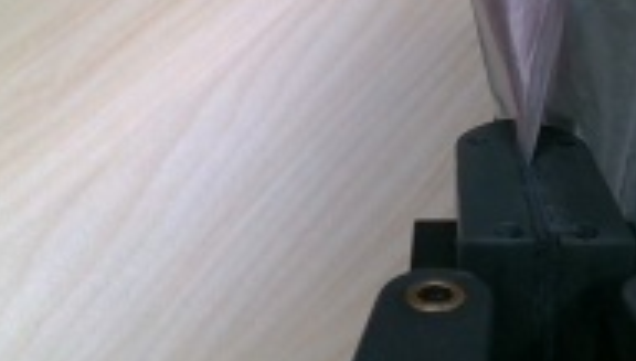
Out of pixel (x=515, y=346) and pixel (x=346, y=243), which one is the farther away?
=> Pixel (x=346, y=243).
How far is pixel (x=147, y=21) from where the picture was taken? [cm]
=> About 34 cm.
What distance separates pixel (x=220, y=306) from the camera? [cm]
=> About 28 cm.
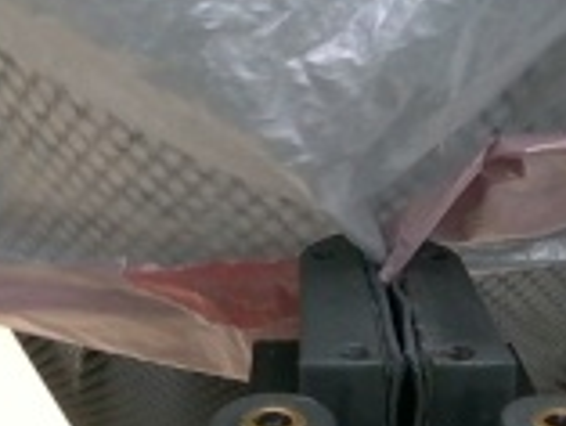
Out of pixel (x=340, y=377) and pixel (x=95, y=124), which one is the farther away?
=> Pixel (x=95, y=124).
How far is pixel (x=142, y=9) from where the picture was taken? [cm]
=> About 9 cm.
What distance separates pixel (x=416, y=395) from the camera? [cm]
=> About 8 cm.
